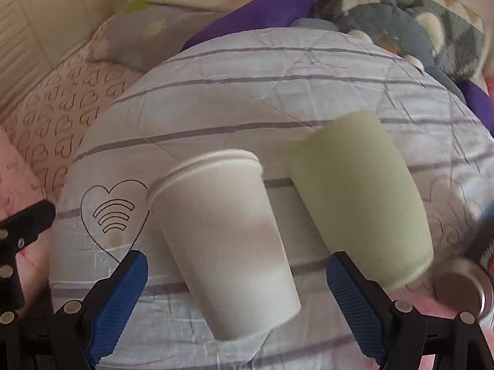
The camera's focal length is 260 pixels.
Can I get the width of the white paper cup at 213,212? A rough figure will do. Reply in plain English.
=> Around 2 inches across.
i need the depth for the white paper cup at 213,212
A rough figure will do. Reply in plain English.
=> Estimated at 5 inches.
